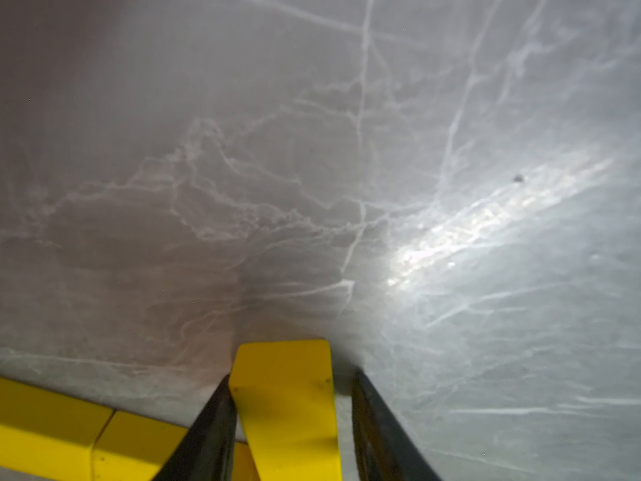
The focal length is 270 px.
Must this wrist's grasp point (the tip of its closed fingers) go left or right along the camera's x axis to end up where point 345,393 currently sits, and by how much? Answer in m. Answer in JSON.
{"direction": "right", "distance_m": 0.017}

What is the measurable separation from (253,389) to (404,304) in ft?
0.165

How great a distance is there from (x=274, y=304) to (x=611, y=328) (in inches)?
3.90

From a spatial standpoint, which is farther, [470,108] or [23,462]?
[23,462]

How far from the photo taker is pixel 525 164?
0.215ft

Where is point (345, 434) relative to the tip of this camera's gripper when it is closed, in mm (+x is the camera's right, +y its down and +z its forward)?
(18, 24, 16)

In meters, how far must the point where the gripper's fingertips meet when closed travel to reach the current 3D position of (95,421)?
0.079

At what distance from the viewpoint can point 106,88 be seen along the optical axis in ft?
0.181

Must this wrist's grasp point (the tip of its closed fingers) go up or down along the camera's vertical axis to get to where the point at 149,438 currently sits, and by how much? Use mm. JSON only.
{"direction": "down", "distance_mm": 23}

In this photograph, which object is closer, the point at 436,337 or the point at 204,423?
the point at 204,423

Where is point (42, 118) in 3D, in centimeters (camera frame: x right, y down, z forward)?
(-6.6, -2.7, 5.7)

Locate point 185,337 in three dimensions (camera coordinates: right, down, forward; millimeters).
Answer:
(-46, 31, 88)

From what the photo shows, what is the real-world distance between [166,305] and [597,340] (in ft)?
0.433

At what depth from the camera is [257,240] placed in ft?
0.238

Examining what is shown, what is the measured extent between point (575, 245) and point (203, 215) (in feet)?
0.315

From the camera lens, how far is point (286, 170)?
0.065 metres

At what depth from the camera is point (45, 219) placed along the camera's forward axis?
68 millimetres

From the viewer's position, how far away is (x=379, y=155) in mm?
64

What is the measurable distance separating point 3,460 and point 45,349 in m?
0.051

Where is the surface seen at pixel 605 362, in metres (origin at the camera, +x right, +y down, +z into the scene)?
(0.088, 0.035, 0.093)

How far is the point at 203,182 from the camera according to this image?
0.065m

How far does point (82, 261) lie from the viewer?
0.074 m

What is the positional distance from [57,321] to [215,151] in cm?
8.2

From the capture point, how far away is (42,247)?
72 millimetres

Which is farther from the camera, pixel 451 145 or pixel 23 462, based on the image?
pixel 23 462
